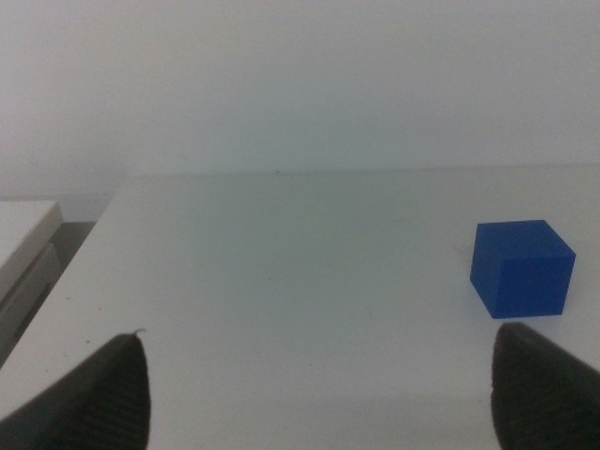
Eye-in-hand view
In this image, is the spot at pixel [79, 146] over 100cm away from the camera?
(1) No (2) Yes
1
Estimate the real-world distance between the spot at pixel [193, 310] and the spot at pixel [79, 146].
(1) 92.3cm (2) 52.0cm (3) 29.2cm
3
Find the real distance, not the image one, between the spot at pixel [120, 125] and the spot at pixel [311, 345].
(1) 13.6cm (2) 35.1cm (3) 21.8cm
2
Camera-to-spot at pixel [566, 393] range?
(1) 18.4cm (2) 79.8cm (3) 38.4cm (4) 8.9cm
4
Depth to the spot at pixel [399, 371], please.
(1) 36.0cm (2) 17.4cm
1
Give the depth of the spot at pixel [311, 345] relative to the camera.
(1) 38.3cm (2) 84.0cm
1
